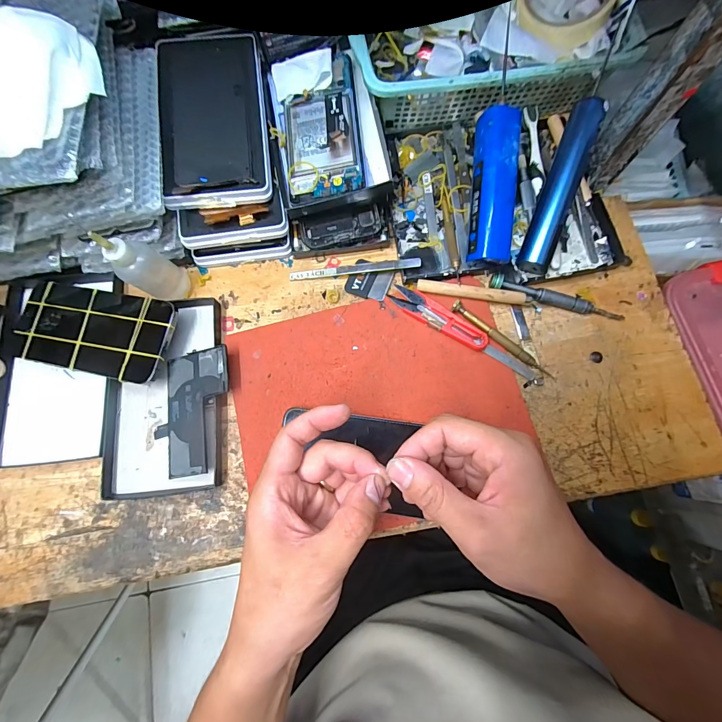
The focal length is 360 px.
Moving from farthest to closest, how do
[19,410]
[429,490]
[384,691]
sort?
[19,410]
[384,691]
[429,490]

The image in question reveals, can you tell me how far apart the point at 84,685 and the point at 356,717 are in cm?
95.5

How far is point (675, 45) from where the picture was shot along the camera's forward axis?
260mm

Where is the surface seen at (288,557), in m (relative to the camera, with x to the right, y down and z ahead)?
(-0.042, 0.112, 0.205)

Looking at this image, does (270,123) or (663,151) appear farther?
(663,151)

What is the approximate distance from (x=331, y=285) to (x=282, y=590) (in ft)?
0.85

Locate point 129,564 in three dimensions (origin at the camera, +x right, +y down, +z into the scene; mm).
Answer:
(-194, 170, 299)

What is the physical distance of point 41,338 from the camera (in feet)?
1.13

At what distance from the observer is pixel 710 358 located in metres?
0.36

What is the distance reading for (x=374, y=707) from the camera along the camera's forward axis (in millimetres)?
288

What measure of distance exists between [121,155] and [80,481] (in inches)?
10.92

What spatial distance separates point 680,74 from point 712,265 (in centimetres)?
20.9

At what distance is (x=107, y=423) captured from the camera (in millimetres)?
319

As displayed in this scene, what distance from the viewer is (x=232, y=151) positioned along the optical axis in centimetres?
33.9

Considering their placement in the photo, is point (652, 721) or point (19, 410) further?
point (19, 410)

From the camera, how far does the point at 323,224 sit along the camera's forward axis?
35.7 cm

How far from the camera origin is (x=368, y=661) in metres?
0.33

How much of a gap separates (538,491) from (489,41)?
41.5cm

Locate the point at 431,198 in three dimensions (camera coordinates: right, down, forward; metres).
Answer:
(0.073, -0.168, 0.370)

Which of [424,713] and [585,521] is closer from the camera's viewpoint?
[424,713]

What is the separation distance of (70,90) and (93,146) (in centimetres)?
3.4

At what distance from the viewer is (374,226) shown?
0.35 m

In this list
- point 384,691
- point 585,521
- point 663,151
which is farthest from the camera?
point 585,521
